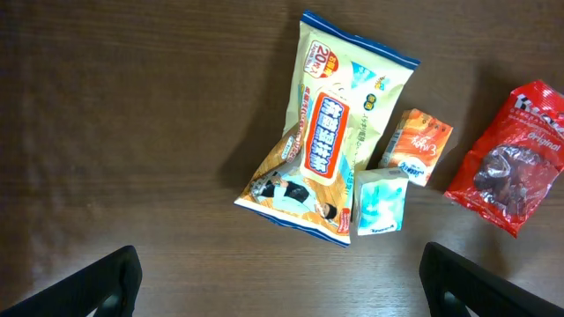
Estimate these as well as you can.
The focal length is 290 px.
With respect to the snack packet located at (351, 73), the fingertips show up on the left side of the frame.
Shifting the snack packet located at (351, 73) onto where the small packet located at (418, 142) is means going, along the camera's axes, 3.1 inches right, 2.8 inches down and 0.6 inches forward.
